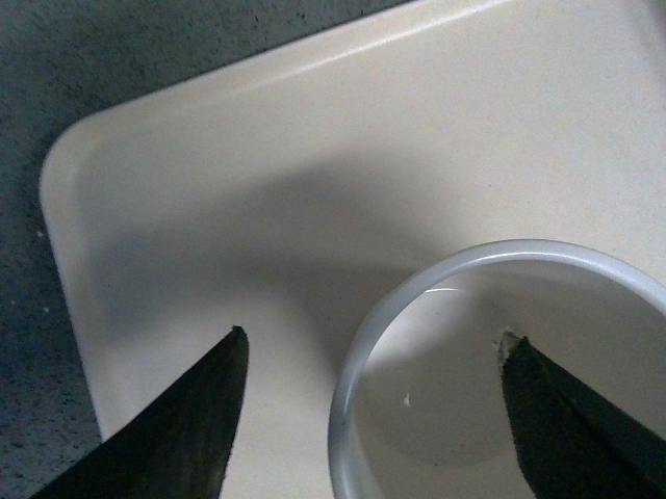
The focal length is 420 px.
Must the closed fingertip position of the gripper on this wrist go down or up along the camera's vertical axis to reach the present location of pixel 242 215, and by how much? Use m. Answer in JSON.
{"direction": "up", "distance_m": 0.039}

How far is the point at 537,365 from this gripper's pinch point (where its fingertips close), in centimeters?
3.7

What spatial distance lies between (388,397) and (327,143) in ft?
0.36

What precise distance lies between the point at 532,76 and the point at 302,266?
0.13 meters

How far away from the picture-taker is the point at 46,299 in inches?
6.99

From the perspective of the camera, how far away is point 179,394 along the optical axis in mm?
76

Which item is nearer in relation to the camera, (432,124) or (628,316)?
(628,316)

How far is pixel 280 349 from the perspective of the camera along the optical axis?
17.0 cm

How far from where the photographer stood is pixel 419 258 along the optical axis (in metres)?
0.17

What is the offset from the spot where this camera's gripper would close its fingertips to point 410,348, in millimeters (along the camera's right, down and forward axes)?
(23, 17, 67)

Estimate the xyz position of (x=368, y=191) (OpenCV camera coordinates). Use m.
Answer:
(0.016, -0.027, 0.179)

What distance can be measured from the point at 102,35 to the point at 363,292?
17.0cm

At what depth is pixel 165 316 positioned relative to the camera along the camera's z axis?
17.4 centimetres

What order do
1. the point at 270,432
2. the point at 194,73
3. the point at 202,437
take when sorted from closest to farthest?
the point at 202,437 < the point at 270,432 < the point at 194,73

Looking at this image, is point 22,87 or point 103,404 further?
point 22,87

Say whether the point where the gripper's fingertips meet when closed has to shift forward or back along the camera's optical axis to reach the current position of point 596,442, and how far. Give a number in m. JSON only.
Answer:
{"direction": "back", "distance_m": 0.034}

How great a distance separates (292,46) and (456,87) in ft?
0.24

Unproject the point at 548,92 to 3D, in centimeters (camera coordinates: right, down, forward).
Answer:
(9.6, -7.3, 18.3)

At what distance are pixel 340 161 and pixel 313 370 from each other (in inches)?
3.51

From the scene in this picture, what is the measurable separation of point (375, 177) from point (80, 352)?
144 mm

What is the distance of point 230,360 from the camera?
0.09 meters

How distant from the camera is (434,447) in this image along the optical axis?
0.535ft

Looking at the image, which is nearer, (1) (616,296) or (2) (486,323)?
(1) (616,296)

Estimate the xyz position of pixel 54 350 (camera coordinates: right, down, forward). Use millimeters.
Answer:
(-118, 40, 175)

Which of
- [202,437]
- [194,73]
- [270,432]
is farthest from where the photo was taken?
[194,73]

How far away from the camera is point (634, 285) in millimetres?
92

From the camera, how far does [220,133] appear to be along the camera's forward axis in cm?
18.4
